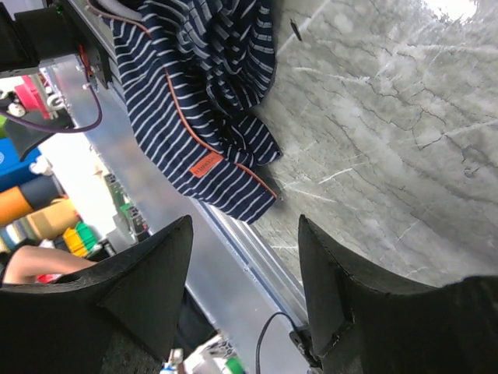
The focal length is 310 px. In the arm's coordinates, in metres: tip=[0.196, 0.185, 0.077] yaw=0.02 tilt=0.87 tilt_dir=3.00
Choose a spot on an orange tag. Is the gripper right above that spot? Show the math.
Orange tag: at (213, 159)
Spot straight below the gripper: (331, 167)
Gap right in the image ≈ -0.067 m
Gap up in the image ≈ -0.015 m (as if seen from straight overhead; perspective puts the point's pixel above the landing spot)
Image right, in the arm's axes = (cos(yaw), sin(yaw)) = (cos(0.02), sin(0.02)) = (1.000, 0.020)
Image up, in the arm's axes = (-sin(yaw), cos(yaw)) = (-0.020, 1.000)
Move = gap right × image right + gap up × image up = -0.067 × (1.000, 0.020) + (-0.015) × (-0.020, 1.000) = (-0.067, -0.016) m
New position = tip + move = (0.196, 0.185) + (-0.067, -0.016) = (0.129, 0.169) m
Distance to move = √((-0.067)² + (-0.016)²) = 0.069 m
Lined up (within 0.02 m)? 0.069 ≥ 0.02, so no
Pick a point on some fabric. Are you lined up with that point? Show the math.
Fabric: at (194, 72)
Spot straight below the gripper: (331, 167)
Gap right in the image ≈ -0.083 m
Gap up in the image ≈ 0.040 m
Image right, in the arm's axes = (cos(yaw), sin(yaw)) = (cos(0.02), sin(0.02)) = (1.000, 0.020)
Image up, in the arm's axes = (-sin(yaw), cos(yaw)) = (-0.020, 1.000)
Move = gap right × image right + gap up × image up = -0.083 × (1.000, 0.020) + 0.040 × (-0.020, 1.000) = (-0.084, 0.038) m
New position = tip + move = (0.196, 0.185) + (-0.084, 0.038) = (0.112, 0.223) m
Distance to move = √((-0.084)² + 0.038²) = 0.092 m
Lined up (within 0.02 m)? 0.092 ≥ 0.02, so no
